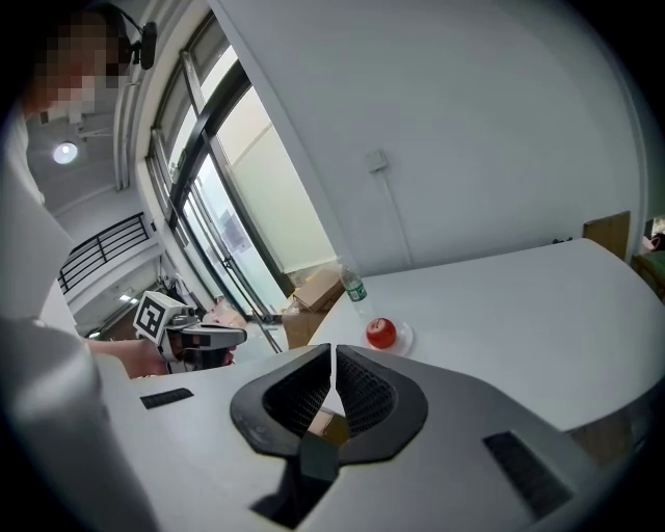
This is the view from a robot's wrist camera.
> Is the surface at (283, 380) at less than 3 cm from the camera? True or false?
false
> Tell me the distance from the camera to the surface at (266, 376).
That's 6.3 cm.
> i need the depth for the surface at (207, 259)
209.5 cm.
